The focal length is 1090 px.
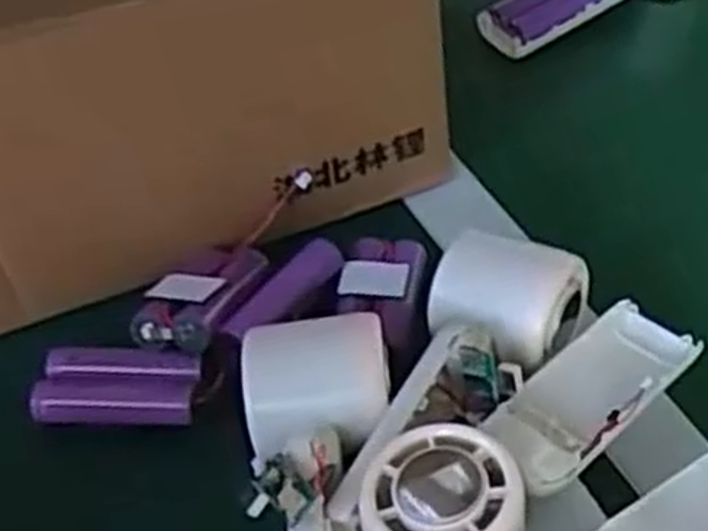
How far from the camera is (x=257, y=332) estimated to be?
0.454m

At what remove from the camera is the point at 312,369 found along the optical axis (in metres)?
0.445

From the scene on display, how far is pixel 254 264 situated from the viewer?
0.535m

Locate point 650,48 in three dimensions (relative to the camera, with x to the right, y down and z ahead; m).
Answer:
(0.209, -0.152, 0.749)

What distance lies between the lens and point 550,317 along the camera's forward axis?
0.454 m

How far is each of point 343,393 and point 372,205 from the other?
0.145 meters

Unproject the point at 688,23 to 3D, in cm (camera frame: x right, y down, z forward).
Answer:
(22.8, -16.4, 72.2)

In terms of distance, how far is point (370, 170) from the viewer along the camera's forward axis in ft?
1.783

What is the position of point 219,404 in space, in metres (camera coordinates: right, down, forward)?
(-0.055, 0.060, 0.482)

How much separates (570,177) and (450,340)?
41.2 centimetres

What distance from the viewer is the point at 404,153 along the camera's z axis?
0.545 m

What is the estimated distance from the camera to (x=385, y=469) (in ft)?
1.260

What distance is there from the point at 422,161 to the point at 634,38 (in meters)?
0.278

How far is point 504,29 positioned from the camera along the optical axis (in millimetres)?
650

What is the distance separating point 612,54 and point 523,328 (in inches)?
15.17

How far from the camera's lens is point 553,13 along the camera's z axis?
0.645 meters
